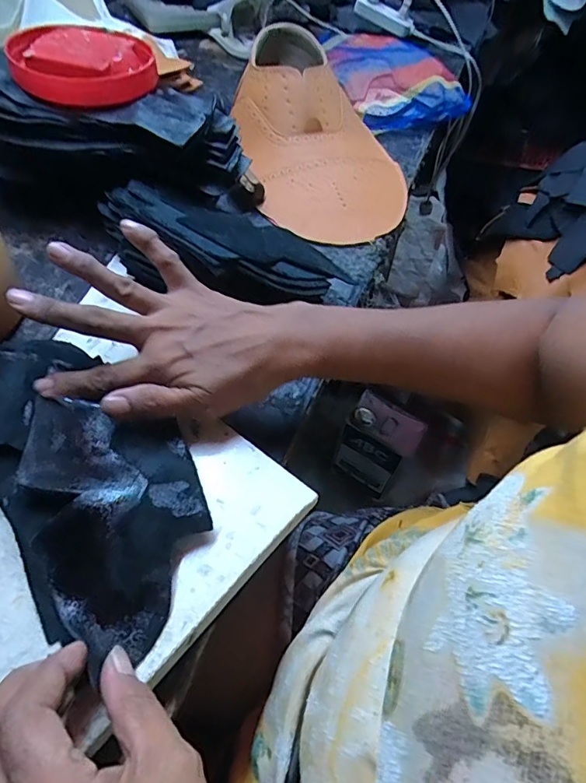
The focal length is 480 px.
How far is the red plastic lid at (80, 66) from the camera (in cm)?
41.7
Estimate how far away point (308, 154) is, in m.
0.482
